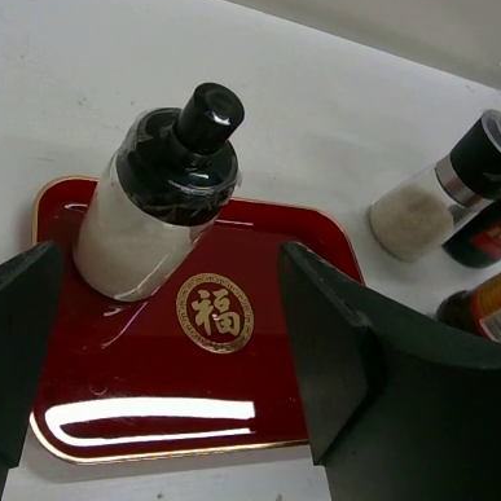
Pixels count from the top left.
The black cap at (211,115) measures 1 inch across.
The bottle at (165,184) has a depth from the camera of 9 inches.
The true width of the bottle at (165,184) is 2 inches.
Weighing the black cap at (211,115) against the tray at (139,385) for camera distance, the nearer is the black cap.
